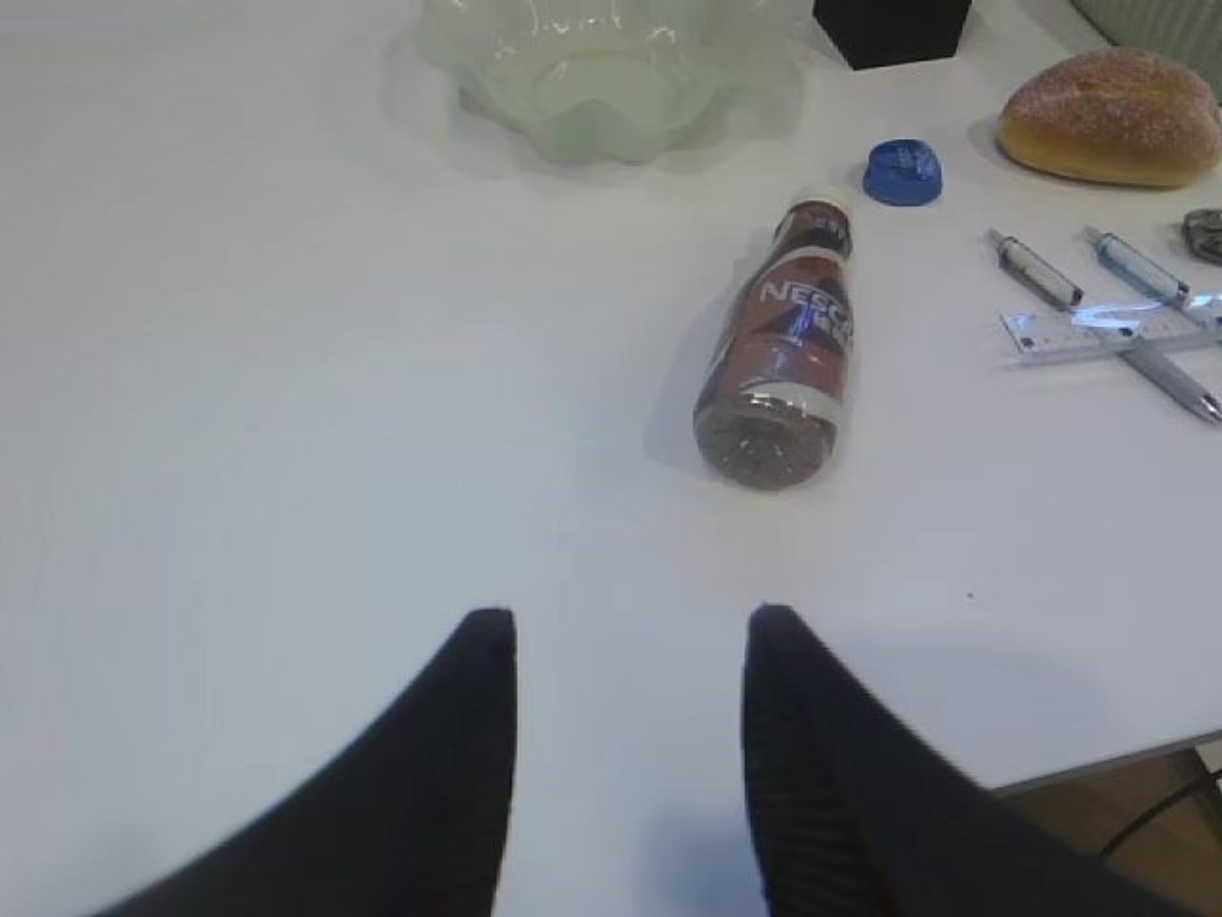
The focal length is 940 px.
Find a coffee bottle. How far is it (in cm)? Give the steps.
Pixel: (770, 405)
Opposite edges: (727, 319), (846, 363)
Size in pixels = √((846 − 727)² + (363 − 319)²) = 127 px
Actual size ≈ 5.2 cm
Depth = focal length × actual size ÷ size in pixels = 940 × 5.2 ÷ 127 = 38.5 cm
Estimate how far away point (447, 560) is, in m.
0.38
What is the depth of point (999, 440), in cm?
42.1
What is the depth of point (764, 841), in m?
0.11
